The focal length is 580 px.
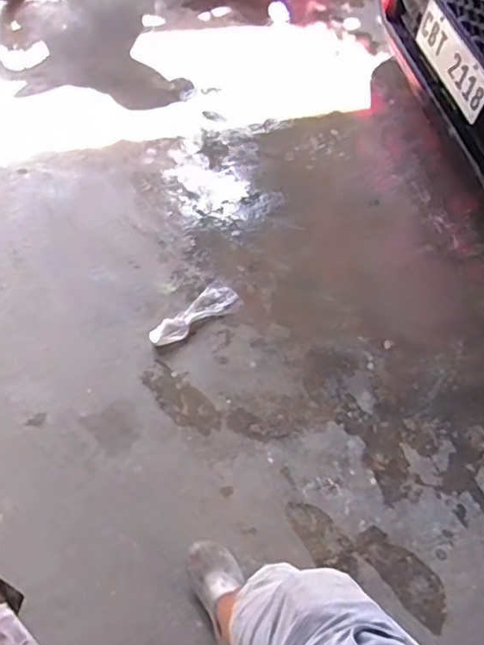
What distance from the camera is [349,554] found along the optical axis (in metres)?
1.447

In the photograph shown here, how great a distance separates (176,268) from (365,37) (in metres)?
1.549

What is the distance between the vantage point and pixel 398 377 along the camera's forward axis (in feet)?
5.656

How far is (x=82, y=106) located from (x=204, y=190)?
64.0 cm

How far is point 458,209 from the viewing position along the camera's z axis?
6.719 feet

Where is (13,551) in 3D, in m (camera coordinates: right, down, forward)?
(-0.547, 0.549, 1.415)

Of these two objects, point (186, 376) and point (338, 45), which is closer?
point (186, 376)

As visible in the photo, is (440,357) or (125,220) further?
(125,220)

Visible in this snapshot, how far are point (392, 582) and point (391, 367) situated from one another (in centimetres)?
59.1

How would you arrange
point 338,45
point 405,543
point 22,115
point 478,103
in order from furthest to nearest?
point 338,45
point 22,115
point 478,103
point 405,543

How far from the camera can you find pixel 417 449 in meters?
1.612

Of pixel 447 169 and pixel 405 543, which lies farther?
pixel 447 169

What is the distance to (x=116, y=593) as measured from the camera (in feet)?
4.568

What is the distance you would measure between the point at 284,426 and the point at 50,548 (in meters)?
0.664

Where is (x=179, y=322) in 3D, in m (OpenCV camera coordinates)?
(-0.187, 0.001, 1.738)

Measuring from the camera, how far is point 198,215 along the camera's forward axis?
198.5 cm

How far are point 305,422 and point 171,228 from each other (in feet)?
2.537

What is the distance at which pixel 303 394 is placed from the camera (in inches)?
65.62

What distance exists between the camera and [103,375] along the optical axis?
165.3cm

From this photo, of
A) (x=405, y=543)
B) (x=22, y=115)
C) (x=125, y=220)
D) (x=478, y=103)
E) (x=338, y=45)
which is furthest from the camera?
(x=338, y=45)

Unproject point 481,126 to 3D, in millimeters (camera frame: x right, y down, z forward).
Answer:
(691, -566, 1665)

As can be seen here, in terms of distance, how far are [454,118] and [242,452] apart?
1.218 meters

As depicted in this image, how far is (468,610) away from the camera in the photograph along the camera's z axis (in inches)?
55.59
